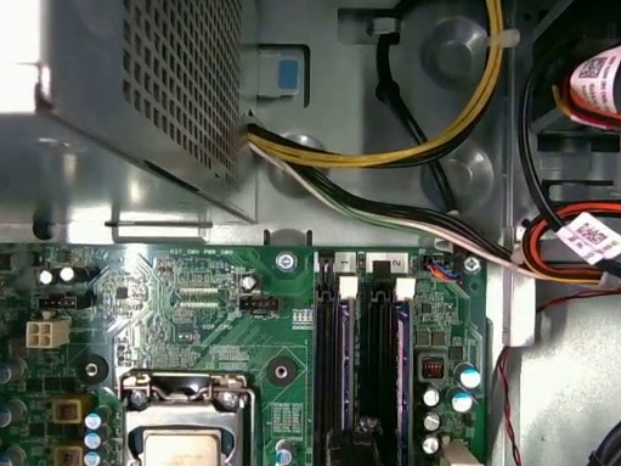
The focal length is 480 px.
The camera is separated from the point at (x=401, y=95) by two hundred two millimetres.
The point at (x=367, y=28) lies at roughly two hundred three millimetres from the camera.
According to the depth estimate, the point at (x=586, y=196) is one hundred ninety-two millimetres from the camera.
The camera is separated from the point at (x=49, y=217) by one hundred seventy-six millimetres.
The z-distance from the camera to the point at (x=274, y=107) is two hundred four millimetres.
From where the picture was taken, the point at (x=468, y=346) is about one hundred eighty-five millimetres away.
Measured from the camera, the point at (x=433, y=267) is one hundred eighty-seven millimetres away.
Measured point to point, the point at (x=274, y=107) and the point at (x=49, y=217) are ninety-six millimetres apart.
